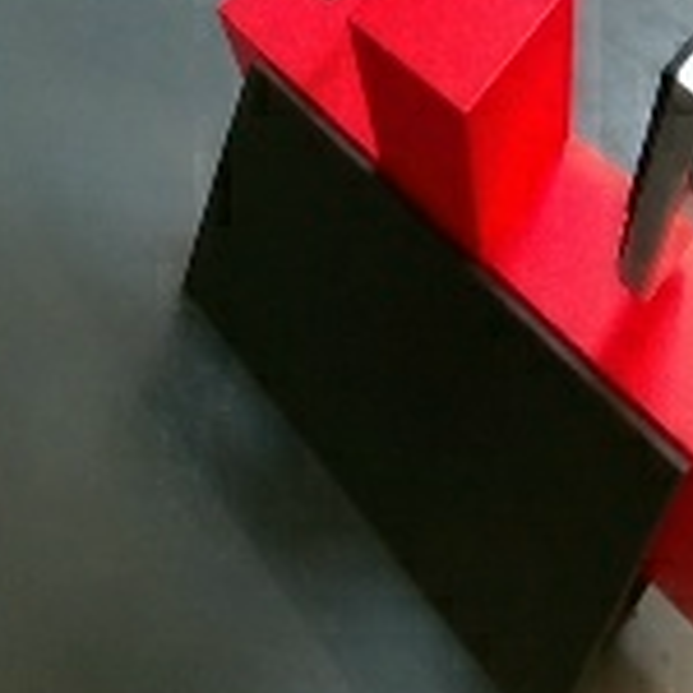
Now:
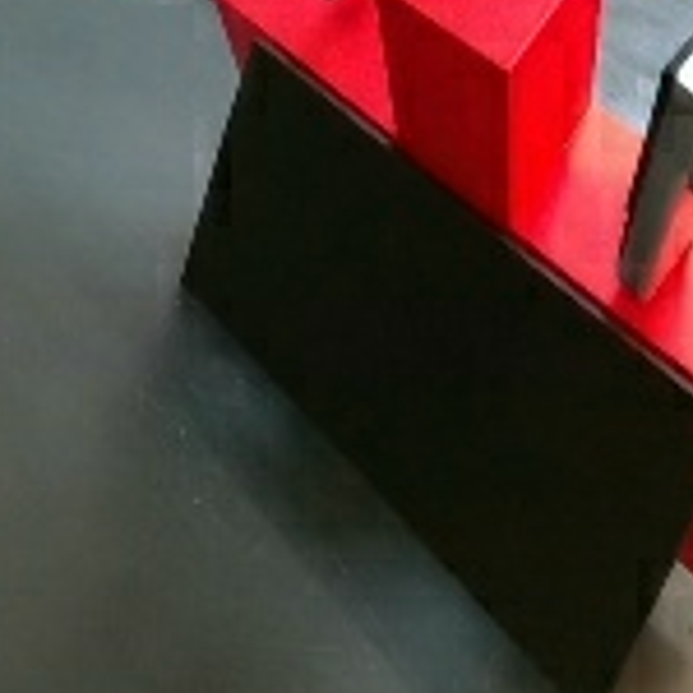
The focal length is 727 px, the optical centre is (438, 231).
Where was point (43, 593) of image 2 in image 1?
[14, 585]
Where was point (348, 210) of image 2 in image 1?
[333, 229]
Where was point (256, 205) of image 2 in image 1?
[250, 219]
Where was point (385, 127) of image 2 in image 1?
[369, 151]
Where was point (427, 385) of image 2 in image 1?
[400, 403]
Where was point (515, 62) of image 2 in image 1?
[475, 102]
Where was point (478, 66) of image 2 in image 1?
[442, 105]
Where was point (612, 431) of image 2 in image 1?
[569, 462]
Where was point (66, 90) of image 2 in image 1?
[92, 93]
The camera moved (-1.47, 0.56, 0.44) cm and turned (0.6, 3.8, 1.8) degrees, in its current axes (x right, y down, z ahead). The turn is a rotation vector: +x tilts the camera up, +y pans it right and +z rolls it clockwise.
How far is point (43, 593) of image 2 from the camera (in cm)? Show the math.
In image 1: (14, 585)
Lens distortion: small, but non-square pixels can throw off triangulation
Depth: about 9.5 cm
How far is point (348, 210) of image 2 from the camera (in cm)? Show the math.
In image 1: (333, 229)
Lens distortion: small
With the camera's turn undone = (333, 229) rotated by (-0.6, -3.8, -1.8) degrees = (283, 241)
Shift in x = 283 - 348 = -65 px
Pixels from centre = 283 - 438 = -155 px
Depth = (focal length * move right - pixels from centre * move ahead) / shift = (727 * (-1.47) - (-155) * 0.44) / (-65) = (-1068.69 - (-68.2)) / (-65) = -1000.49 / (-65) = 15.4 cm
